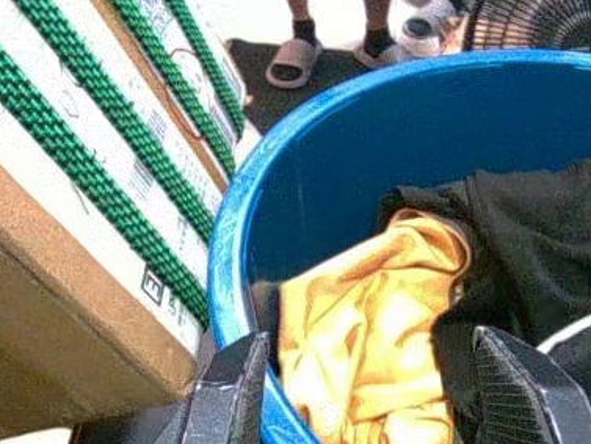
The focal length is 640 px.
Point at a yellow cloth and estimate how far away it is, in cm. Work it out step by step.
Position in the image: (359, 372)
Opposite edges: (279, 361), (436, 371)
Apparent span = √((436 - 279)² + (371 - 361)²) = 157 px
Actual span ≈ 7.8 cm
Depth = focal length × actual span / apparent span = 640 × 7.8 / 157 = 31.8 cm
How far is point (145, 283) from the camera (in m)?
0.250
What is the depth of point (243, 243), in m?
0.261
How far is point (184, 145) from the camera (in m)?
0.307
